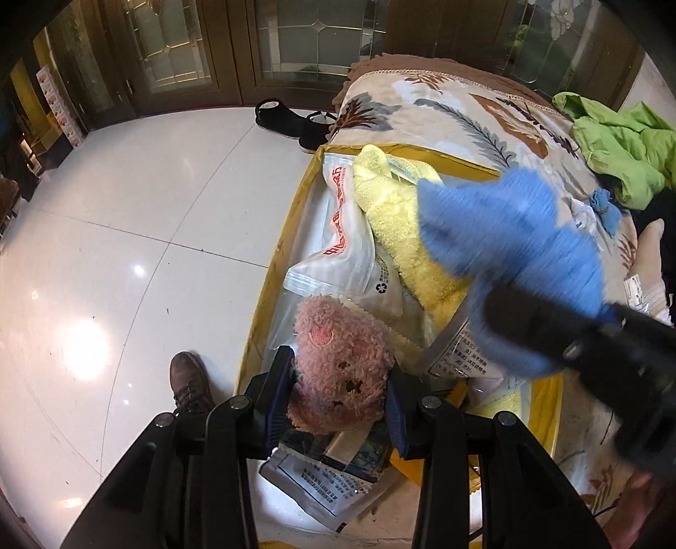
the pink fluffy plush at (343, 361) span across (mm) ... 36
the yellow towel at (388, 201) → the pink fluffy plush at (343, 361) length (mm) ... 91
